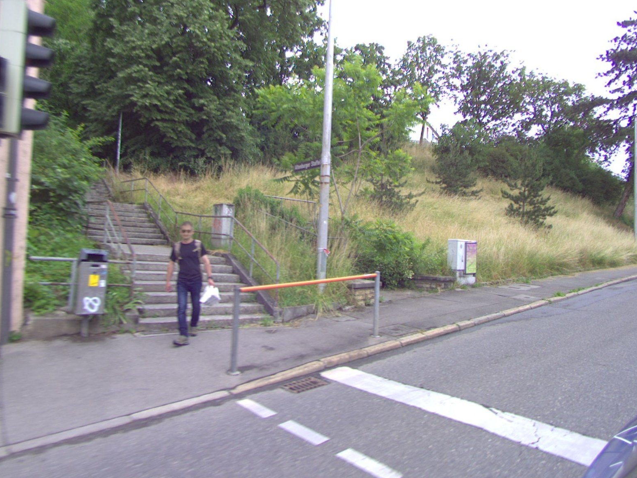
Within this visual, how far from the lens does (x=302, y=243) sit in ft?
36.4

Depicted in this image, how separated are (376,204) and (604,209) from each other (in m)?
31.9

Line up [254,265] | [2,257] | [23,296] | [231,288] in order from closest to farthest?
[2,257], [23,296], [231,288], [254,265]

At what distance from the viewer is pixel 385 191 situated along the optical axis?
19.3m

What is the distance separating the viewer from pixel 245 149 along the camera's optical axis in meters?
20.5

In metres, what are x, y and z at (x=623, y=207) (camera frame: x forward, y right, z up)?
(39.38, 28.50, 2.81)

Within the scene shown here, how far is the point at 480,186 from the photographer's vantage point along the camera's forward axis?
30.2 metres

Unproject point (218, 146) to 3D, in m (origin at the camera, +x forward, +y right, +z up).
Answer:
(19.77, -4.93, 4.38)

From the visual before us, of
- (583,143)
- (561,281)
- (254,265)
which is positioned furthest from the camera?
(583,143)

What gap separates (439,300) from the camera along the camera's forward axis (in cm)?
941

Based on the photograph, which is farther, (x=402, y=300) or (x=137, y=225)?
(x=137, y=225)

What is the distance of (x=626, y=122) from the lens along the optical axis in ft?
118

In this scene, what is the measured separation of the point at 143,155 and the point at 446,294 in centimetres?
1543

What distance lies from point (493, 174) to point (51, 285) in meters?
39.7

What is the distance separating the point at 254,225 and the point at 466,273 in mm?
6318

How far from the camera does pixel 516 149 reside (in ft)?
135

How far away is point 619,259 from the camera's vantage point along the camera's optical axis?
21.6 m

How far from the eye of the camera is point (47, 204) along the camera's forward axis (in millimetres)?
8071

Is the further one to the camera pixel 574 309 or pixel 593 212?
pixel 593 212

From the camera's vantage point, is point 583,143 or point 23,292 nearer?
point 23,292

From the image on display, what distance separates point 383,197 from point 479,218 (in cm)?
481

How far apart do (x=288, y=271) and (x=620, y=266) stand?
1923 cm

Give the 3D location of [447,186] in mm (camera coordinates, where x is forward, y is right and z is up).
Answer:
(29626, 9247, 3640)
